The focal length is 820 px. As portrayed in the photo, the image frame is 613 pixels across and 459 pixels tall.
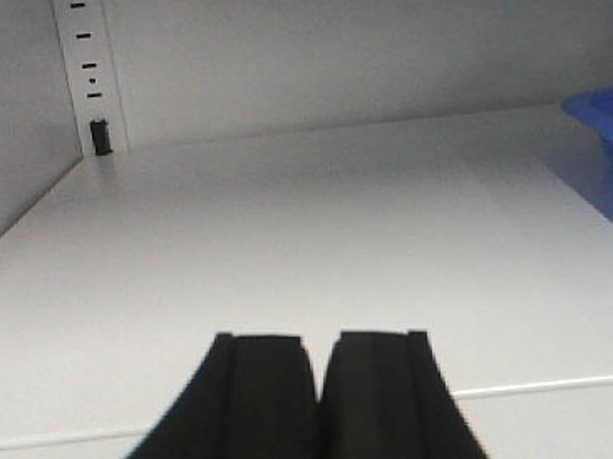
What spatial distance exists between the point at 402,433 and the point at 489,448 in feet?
0.429

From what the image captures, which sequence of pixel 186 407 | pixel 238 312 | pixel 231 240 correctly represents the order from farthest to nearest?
pixel 231 240, pixel 238 312, pixel 186 407

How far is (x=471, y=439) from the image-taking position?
9.2 cm

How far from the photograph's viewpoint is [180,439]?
0.089 metres

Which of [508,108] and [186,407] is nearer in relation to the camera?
[186,407]

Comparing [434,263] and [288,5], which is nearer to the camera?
[434,263]

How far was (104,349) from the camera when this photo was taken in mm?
278

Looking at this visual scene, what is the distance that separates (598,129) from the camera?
14.23 inches

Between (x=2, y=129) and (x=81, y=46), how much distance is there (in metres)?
0.126

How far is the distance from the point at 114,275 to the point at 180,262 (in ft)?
0.087

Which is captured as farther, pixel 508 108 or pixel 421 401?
pixel 508 108

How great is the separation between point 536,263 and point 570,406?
93mm

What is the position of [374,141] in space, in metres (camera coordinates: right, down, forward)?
(0.042, -0.054, 0.503)

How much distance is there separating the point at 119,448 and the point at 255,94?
0.356m

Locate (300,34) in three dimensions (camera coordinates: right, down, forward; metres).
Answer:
(-0.004, -0.128, 0.536)

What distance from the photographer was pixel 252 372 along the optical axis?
0.105 metres

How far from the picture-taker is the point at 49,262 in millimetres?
361

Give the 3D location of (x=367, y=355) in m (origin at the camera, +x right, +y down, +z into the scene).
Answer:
(0.008, 0.016, 0.105)

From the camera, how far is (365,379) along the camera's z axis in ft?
0.326

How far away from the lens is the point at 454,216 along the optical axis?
36.0cm

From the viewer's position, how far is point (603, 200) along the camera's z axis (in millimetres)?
354

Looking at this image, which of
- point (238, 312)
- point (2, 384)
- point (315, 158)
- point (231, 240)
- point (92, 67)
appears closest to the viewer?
point (2, 384)

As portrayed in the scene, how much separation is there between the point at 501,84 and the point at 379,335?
471 mm
